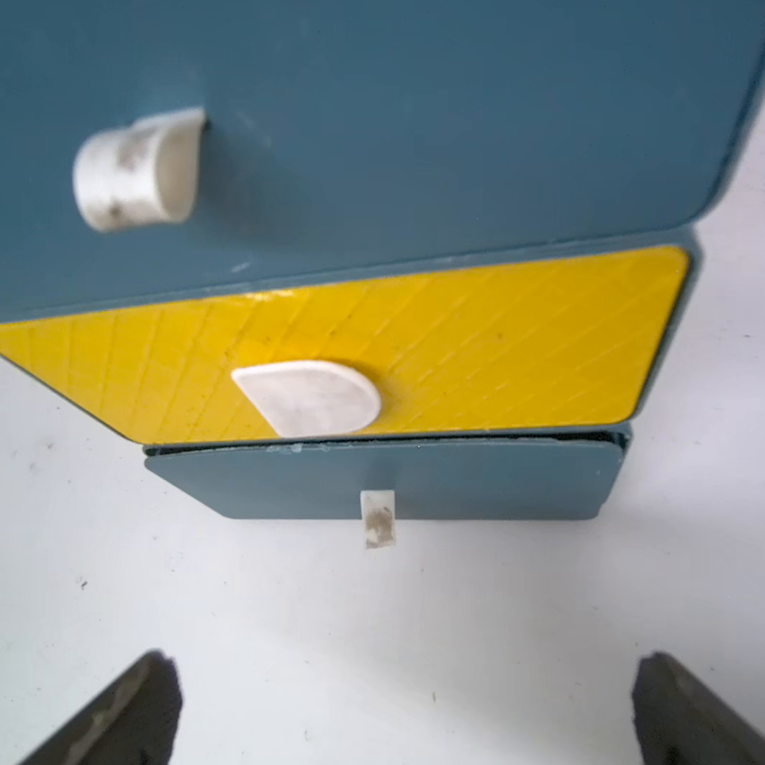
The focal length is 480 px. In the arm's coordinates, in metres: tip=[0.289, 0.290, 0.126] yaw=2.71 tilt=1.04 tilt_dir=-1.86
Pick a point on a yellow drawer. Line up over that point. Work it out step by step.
Yellow drawer: at (503, 346)
Where the gripper would land: (463, 705)
Offset right in the image ≈ 0.028 m
Offset up in the image ≈ 0.068 m
Image right, in the arm's axes = (cos(yaw), sin(yaw)) = (cos(2.71), sin(2.71)) = (-0.908, 0.418)
Image up, in the arm's axes = (-sin(yaw), cos(yaw)) = (-0.418, -0.908)
Move = offset right * image right + offset up * image up = 0.028 * (-0.908, 0.418) + 0.068 * (-0.418, -0.908) = (-0.054, -0.050) m
New position = tip + move = (0.289, 0.290) + (-0.054, -0.050) = (0.235, 0.240) m
Distance to move = sqrt((-0.054)^2 + (-0.050)^2) = 0.074 m
Lined up already (within 0.02 m)? 0.074 >= 0.02, so no
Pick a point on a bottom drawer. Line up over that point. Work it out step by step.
Bottom drawer: at (484, 475)
Where the gripper would land: (463, 705)
Offset right in the image ≈ 0.018 m
Offset up in the image ≈ 0.068 m
Image right, in the arm's axes = (cos(yaw), sin(yaw)) = (cos(2.71), sin(2.71)) = (-0.908, 0.418)
Image up, in the arm's axes = (-sin(yaw), cos(yaw)) = (-0.418, -0.908)
Move = offset right * image right + offset up * image up = 0.018 * (-0.908, 0.418) + 0.068 * (-0.418, -0.908) = (-0.045, -0.054) m
New position = tip + move = (0.289, 0.290) + (-0.045, -0.054) = (0.244, 0.236) m
Distance to move = sqrt((-0.045)^2 + (-0.054)^2) = 0.070 m
Lined up already (within 0.02 m)? 0.070 >= 0.02, so no
